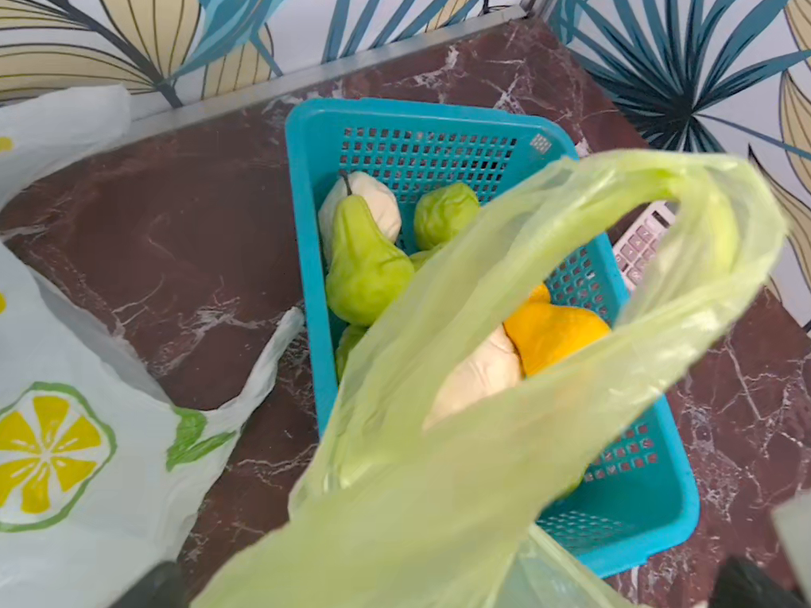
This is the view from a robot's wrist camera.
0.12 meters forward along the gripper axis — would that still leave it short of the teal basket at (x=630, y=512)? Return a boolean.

true

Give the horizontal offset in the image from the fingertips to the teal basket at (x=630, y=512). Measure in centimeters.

right: 13.4

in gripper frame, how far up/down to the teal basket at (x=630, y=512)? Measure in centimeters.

down: 23.9

